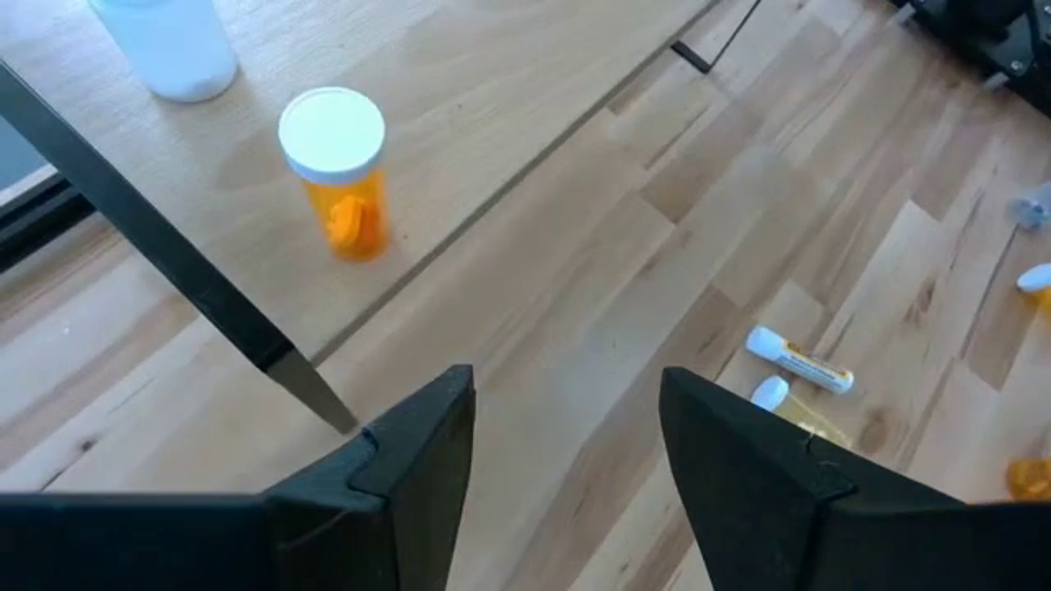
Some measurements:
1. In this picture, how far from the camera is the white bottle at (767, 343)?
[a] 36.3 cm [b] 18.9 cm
a
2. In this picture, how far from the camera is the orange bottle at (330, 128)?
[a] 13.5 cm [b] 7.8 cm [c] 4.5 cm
a
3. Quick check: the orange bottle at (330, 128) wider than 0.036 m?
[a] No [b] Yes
a
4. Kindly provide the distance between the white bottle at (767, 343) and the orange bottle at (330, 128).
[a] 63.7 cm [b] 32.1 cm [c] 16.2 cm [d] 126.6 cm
b
